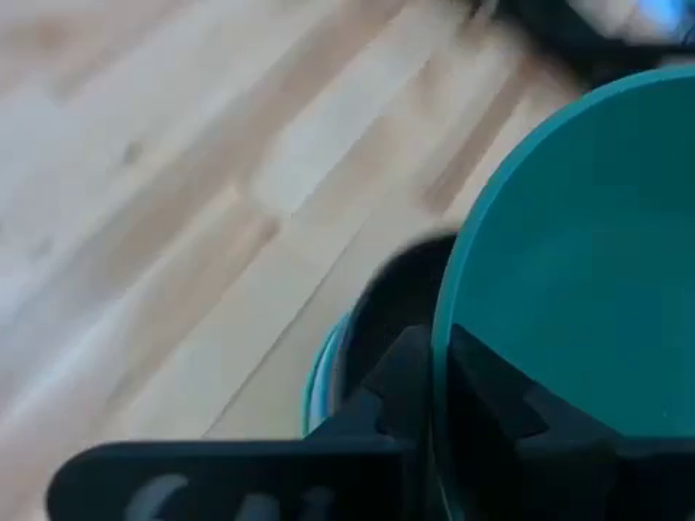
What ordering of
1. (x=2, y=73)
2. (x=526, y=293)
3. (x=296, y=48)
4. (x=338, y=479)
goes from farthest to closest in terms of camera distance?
(x=296, y=48) > (x=2, y=73) > (x=526, y=293) > (x=338, y=479)

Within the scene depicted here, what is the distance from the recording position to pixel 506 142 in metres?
0.40

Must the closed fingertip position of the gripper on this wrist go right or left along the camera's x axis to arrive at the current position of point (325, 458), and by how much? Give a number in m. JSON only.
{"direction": "left", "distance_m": 0.021}

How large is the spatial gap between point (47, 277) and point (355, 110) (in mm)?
234

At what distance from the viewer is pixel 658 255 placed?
138 mm

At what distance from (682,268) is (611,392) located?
45 millimetres

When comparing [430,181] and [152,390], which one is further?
[430,181]

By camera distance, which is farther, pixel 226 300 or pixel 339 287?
pixel 339 287

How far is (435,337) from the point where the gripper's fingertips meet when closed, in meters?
0.01

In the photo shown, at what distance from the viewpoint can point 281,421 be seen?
29.2 centimetres

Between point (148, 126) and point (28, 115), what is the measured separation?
0.217 feet

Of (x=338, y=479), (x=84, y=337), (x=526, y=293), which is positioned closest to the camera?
(x=338, y=479)

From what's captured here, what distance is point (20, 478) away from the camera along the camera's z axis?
25.3 centimetres

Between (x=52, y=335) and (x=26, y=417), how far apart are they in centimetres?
4.4

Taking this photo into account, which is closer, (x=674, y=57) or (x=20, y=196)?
(x=20, y=196)

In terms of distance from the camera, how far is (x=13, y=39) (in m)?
0.31

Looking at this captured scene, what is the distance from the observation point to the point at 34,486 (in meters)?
0.25

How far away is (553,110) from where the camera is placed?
1.401 feet

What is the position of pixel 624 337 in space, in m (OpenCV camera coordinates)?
(0.087, 0.024, 0.139)

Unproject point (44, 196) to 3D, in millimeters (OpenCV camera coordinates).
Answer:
(-178, -38, 292)

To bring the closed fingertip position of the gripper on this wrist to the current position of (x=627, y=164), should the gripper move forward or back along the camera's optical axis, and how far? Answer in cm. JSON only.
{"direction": "forward", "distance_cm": 1.8}

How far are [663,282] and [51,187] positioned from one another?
0.32m

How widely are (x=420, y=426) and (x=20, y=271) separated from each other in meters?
0.29

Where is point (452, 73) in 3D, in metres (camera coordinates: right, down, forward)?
(0.092, -0.164, 0.404)

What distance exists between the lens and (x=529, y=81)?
1.403ft

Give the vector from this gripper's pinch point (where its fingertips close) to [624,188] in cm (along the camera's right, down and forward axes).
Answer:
(6.1, -4.1, 2.2)

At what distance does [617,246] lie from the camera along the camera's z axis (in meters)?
0.14
